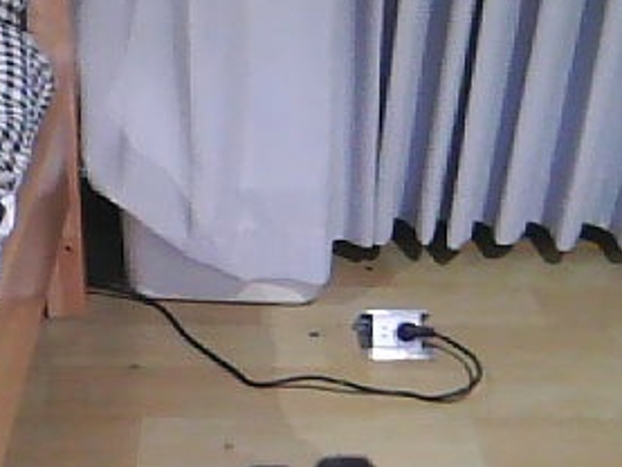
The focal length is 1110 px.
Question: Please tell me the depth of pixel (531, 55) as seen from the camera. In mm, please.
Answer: 1896mm

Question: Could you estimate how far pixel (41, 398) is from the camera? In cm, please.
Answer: 164.3cm

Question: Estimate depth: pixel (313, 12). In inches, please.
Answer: 66.8in

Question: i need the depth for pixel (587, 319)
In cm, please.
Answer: 193.6cm

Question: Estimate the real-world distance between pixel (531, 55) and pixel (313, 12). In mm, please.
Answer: 420mm

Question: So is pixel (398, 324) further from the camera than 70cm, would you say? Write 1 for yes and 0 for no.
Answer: 1

